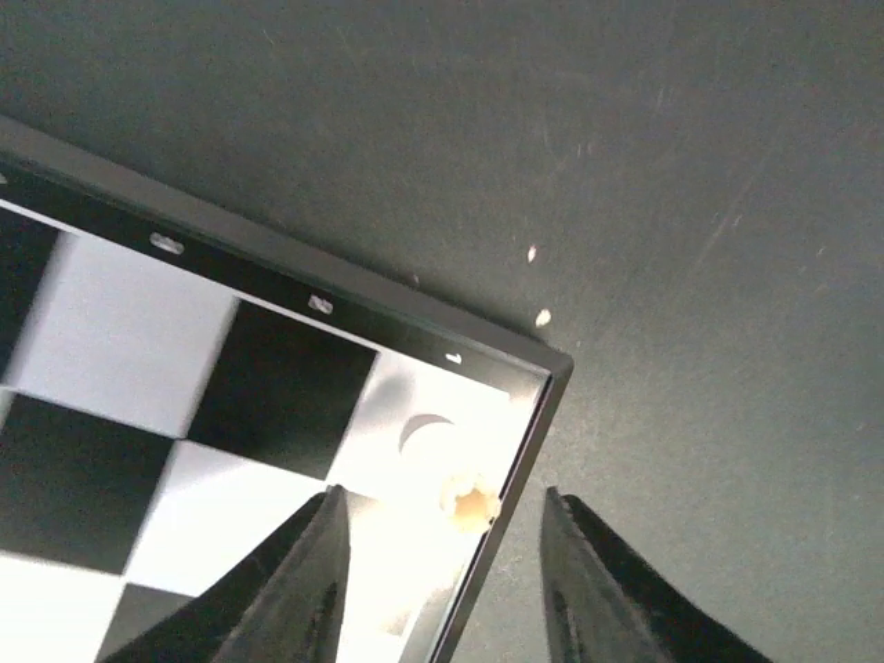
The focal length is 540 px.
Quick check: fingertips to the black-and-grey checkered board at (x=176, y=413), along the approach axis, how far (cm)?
That'd be 1.8 cm.

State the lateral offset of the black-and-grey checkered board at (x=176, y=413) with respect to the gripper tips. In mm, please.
About 55 mm to the left, I think.

